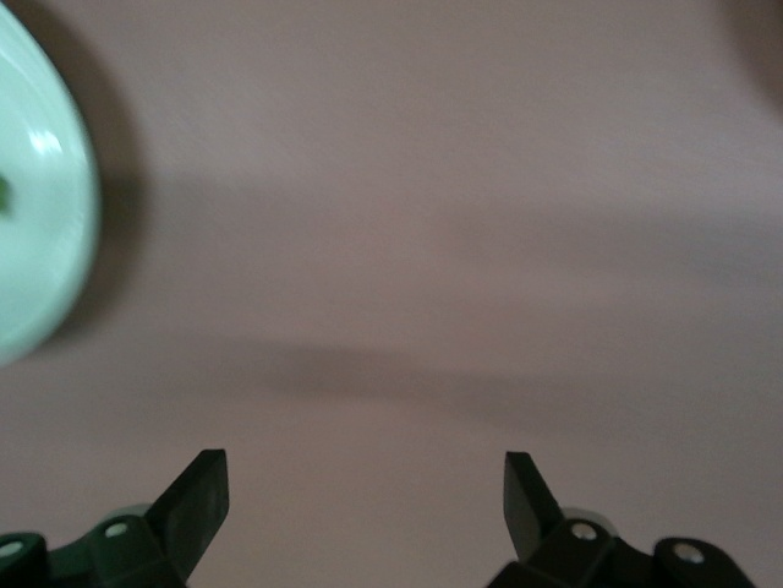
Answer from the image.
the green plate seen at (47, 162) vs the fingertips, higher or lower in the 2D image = higher
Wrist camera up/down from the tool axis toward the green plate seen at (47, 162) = up
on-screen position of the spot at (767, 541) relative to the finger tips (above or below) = below
